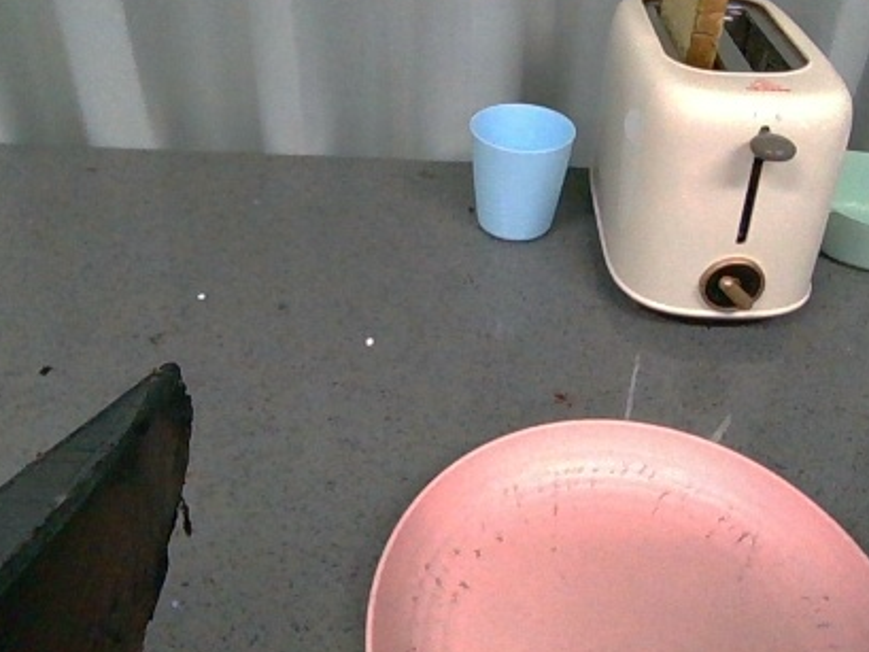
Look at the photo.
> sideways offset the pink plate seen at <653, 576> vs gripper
Close to 3.3 in right.
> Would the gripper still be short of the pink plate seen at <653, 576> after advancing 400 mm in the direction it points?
nope
